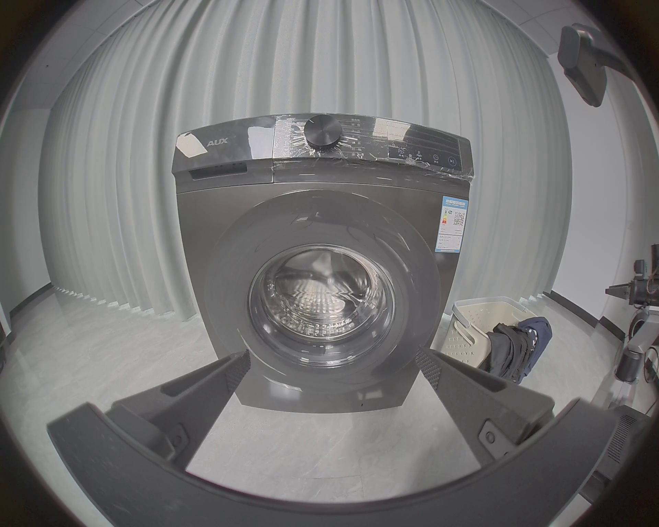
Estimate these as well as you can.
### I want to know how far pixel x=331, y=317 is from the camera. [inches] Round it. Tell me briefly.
The camera sees pixel x=331, y=317 at a depth of 17 in.

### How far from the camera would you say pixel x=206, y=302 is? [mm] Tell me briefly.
Pixel x=206, y=302 appears at a camera distance of 311 mm.

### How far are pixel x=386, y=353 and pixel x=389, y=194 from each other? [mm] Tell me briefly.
Straight-line distance, pixel x=386, y=353 to pixel x=389, y=194: 328 mm.

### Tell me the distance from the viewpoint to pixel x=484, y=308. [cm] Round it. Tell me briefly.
Relative to the camera, pixel x=484, y=308 sits at a depth of 61 cm.

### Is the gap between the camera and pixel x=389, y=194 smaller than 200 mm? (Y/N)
N

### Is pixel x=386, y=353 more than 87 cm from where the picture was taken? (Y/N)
N

